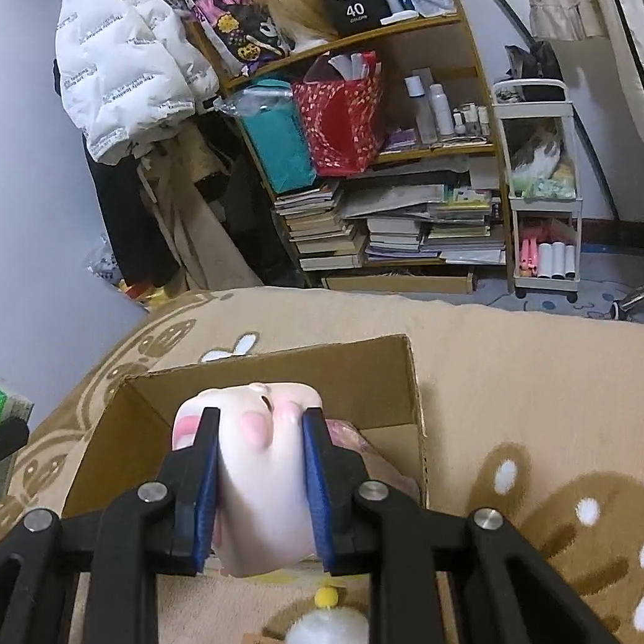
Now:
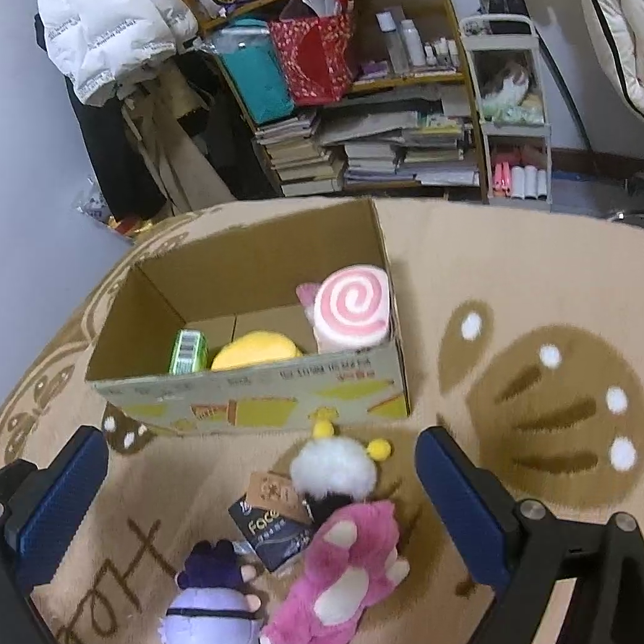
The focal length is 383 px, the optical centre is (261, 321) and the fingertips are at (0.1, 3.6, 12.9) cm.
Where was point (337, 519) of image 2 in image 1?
out of view
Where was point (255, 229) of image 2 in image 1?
[264, 359]
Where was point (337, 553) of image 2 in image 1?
out of view
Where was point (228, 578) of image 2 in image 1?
out of view
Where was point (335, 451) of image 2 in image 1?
[337, 630]
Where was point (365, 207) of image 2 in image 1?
[397, 345]
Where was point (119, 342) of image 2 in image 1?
[102, 460]
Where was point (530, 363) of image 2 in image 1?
[566, 521]
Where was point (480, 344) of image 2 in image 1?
[514, 499]
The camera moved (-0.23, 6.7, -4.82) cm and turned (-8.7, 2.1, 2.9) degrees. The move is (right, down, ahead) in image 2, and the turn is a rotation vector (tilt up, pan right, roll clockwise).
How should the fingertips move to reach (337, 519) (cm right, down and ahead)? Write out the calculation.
In image 1: out of view, so can't triangulate
Depth: about 20.0 cm
Right of the camera: about 4.4 cm
Down from the camera: about 11.6 cm
From the fingertips = (right, down, depth) - fingertips = (4.4, 11.6, 20.0) - (0.1, 3.6, 12.9) = (4.3, 8.0, 7.1) cm
Is that point where the fingertips would close? no
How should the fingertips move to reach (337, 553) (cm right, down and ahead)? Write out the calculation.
In image 1: out of view, so can't triangulate
Depth: about 18.6 cm
Right of the camera: about 4.3 cm
Down from the camera: about 13.2 cm
From the fingertips = (right, down, depth) - fingertips = (4.3, 13.2, 18.6) - (0.1, 3.6, 12.9) = (4.2, 9.6, 5.7) cm
Is that point where the fingertips would close? no
